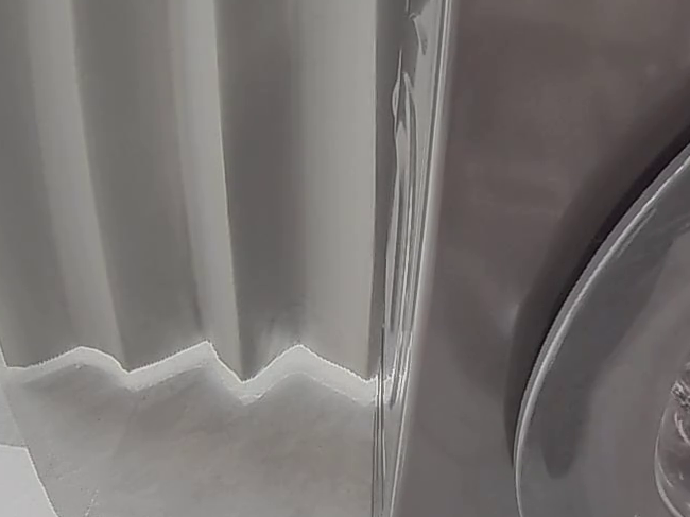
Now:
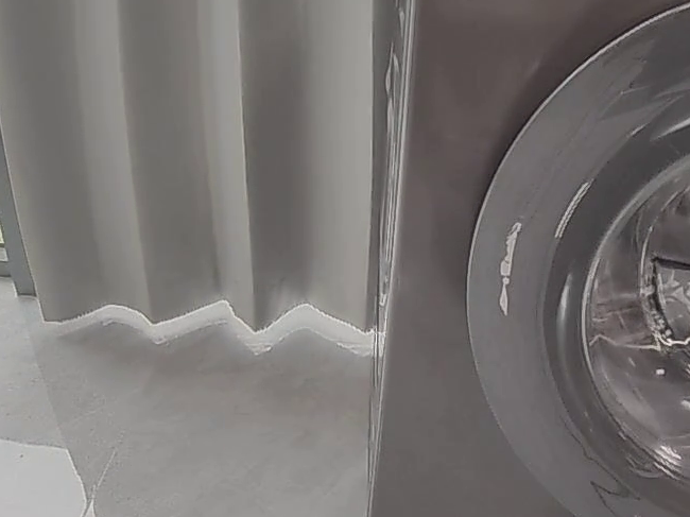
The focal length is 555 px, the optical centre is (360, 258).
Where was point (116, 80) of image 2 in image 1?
[72, 97]
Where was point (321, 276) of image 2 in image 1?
[315, 316]
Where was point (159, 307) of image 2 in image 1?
[132, 352]
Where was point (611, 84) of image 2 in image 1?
out of view
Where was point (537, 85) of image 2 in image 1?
[639, 145]
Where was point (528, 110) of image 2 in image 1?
[621, 183]
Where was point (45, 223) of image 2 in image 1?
[1, 259]
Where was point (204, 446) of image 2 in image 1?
out of view
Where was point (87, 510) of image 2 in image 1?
out of view
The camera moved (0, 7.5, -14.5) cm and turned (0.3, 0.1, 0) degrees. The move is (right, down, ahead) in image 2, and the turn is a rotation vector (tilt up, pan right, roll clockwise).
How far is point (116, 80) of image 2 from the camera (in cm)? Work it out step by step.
Match in image 1: (72, 97)
Lens distortion: too large to triangulate
Estimated depth ≈ 87.3 cm
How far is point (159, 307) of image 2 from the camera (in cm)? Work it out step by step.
Match in image 1: (132, 352)
Lens distortion: too large to triangulate
Estimated depth ≈ 107.9 cm
